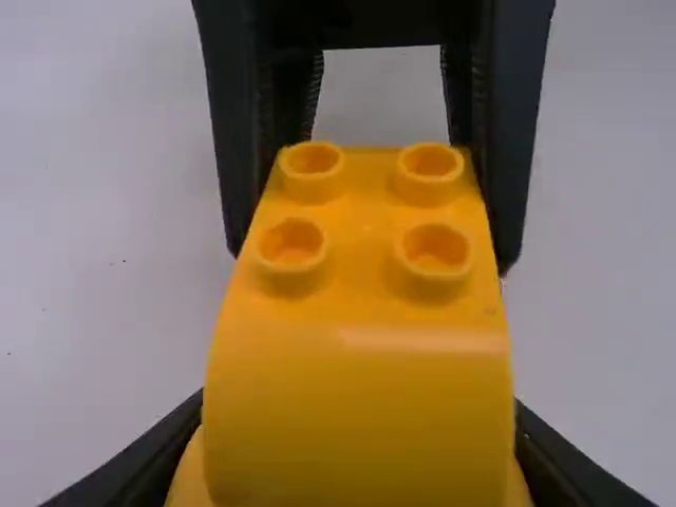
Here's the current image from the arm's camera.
How far away from the fingertips is the yellow block @ (x=359, y=412)?
A. 2.1 inches
B. 0.4 inches
C. 1.2 inches
D. 0.7 inches
A. 2.1 inches
